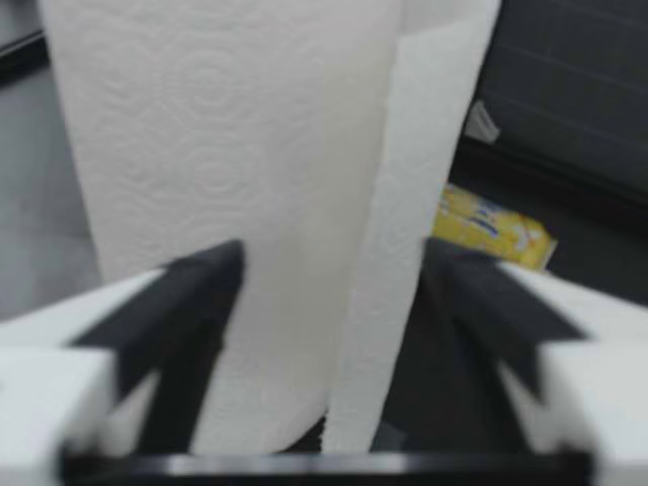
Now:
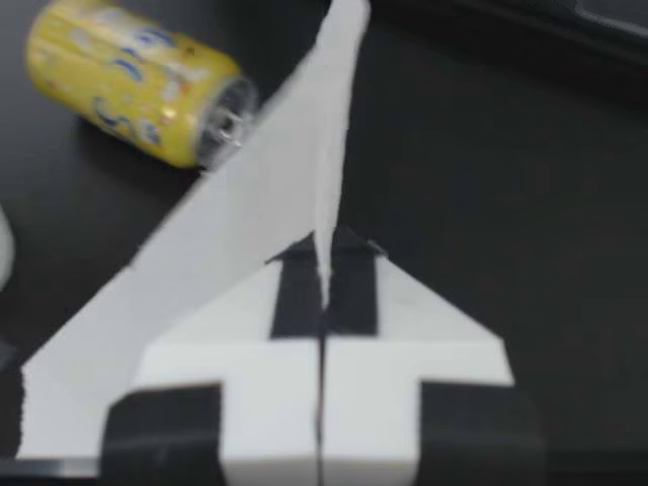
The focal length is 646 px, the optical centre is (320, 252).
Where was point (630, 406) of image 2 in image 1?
out of view
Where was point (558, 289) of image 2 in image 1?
out of view
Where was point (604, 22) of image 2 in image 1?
out of view
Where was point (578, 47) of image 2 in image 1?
out of view
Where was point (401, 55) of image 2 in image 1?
[612, 237]
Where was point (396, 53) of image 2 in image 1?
[607, 236]
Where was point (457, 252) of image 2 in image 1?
out of view
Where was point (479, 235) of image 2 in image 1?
out of view
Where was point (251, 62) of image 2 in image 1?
hidden
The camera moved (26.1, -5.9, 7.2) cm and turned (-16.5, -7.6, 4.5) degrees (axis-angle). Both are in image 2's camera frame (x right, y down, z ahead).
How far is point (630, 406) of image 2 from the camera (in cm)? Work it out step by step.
In image 1: out of view, so can't triangulate
Depth ~ 28.8 cm
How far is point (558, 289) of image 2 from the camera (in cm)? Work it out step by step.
In image 1: out of view, so can't triangulate
Depth ~ 32.1 cm
